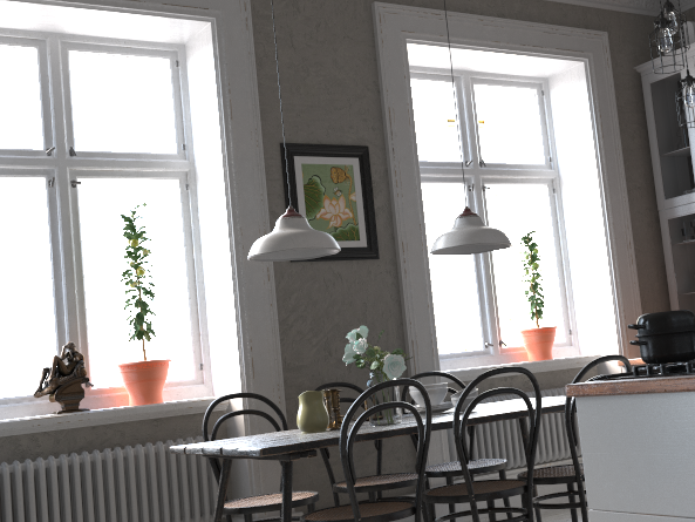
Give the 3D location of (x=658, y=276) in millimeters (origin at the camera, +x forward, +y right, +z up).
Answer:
(6585, 2015, -100)

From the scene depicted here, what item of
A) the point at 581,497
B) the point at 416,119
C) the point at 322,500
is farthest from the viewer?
the point at 416,119

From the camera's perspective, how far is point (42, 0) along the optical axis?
193 inches

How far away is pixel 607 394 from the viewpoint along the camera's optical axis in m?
2.82

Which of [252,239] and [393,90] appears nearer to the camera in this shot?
[252,239]

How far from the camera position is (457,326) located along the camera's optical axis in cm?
1057

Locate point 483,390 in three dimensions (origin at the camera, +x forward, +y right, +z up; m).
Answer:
(6.06, 0.80, -0.76)

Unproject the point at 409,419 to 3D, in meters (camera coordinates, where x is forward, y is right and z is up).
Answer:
(4.49, 0.27, -0.68)

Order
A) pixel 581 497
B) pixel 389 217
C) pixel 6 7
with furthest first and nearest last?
pixel 389 217
pixel 6 7
pixel 581 497

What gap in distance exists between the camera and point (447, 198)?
10.7 metres

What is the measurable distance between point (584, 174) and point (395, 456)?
2.30 meters

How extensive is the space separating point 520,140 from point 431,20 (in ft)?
18.3

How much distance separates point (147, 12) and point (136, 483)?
2.25 m

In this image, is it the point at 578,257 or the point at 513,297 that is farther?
the point at 513,297

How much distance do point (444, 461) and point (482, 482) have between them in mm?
1258

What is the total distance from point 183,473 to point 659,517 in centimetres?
286

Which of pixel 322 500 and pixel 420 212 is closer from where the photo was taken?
pixel 322 500

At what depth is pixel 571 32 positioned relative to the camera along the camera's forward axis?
254 inches

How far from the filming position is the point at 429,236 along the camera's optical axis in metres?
10.6

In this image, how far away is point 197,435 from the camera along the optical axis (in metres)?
5.19

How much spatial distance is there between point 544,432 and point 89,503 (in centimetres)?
268

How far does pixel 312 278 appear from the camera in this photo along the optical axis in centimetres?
537

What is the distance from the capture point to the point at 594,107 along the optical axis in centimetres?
648
